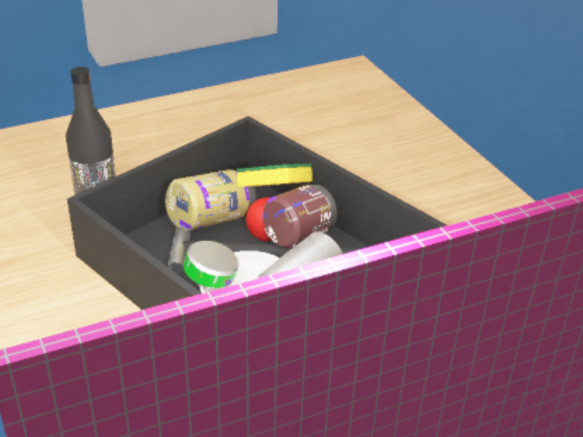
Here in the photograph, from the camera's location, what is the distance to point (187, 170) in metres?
1.60

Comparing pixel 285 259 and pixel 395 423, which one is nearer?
pixel 395 423

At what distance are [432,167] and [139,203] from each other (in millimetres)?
585

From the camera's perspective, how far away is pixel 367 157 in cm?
178.8

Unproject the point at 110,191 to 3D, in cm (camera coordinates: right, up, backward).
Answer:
(-30.4, 4.6, -148.6)

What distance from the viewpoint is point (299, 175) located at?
149.4 centimetres

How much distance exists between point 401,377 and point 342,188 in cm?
57.0

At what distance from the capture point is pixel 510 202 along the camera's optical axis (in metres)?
1.68

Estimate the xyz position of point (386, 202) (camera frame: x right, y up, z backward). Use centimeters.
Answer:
(15.4, 2.6, -147.3)

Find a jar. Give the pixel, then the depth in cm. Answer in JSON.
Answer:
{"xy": [208, 199], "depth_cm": 149.3}

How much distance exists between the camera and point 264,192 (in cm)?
167.6

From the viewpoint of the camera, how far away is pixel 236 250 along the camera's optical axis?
1.50 metres

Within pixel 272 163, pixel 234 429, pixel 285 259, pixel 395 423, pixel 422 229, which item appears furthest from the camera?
pixel 272 163

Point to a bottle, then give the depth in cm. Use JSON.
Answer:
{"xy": [87, 137], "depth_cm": 144.7}

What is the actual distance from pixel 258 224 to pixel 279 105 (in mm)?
509

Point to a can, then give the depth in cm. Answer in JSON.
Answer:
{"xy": [210, 265], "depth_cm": 137.1}

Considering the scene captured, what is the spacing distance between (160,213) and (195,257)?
24.9cm

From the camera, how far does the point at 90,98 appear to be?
143.2cm

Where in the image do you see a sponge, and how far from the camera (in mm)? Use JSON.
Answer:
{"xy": [275, 174], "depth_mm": 1483}

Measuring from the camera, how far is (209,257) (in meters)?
1.39

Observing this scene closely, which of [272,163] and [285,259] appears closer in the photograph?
[285,259]
